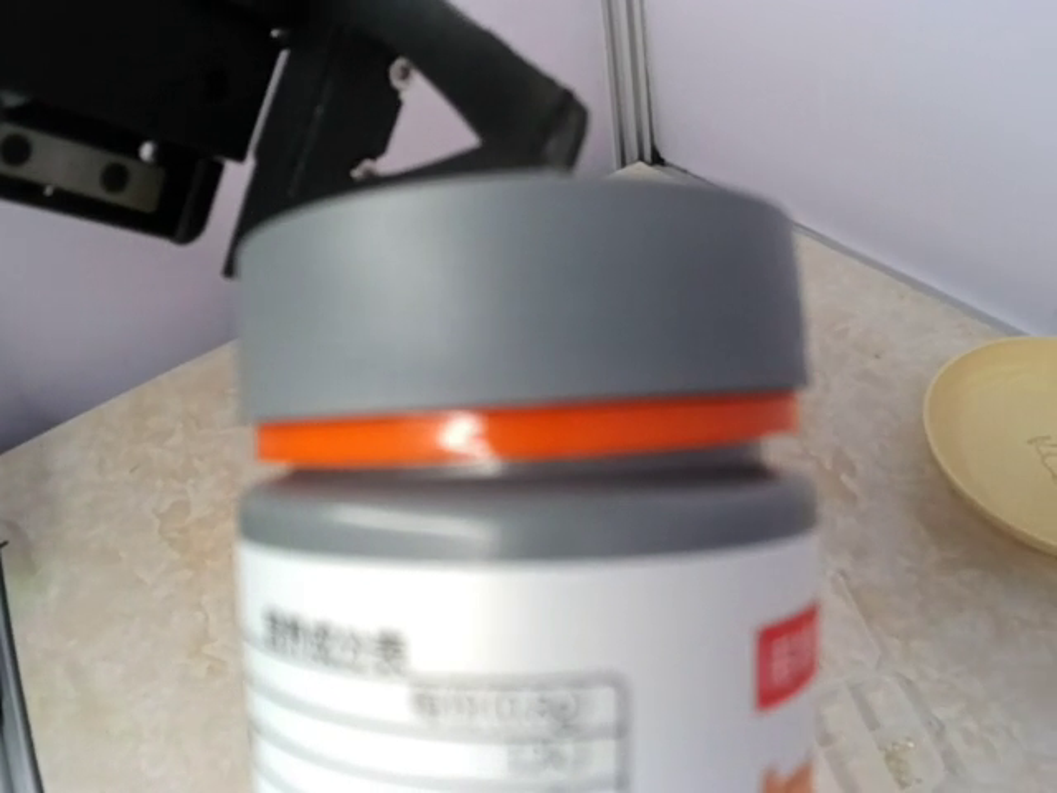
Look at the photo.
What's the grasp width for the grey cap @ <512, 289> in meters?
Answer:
0.014 m.
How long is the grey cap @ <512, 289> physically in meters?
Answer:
0.044 m.
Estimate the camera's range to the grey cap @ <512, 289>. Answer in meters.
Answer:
0.052 m.
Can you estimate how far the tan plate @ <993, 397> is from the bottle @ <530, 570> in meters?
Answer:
0.571 m.
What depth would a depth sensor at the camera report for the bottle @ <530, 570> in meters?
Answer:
0.049 m.
